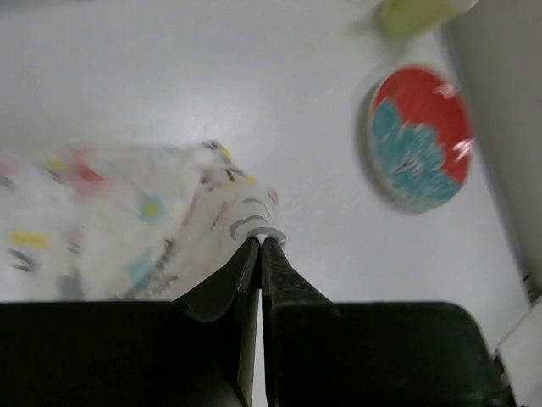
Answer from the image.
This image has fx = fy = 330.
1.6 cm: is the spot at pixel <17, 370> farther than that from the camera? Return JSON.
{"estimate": true}

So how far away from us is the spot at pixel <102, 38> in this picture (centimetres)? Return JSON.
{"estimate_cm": 33.3}

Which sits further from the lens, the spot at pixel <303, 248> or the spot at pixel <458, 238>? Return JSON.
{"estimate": "spot at pixel <458, 238>"}

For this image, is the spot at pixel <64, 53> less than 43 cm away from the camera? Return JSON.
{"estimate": true}

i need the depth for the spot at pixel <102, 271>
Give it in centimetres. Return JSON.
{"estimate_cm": 31.8}

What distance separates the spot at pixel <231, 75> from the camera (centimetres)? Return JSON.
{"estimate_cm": 39.0}

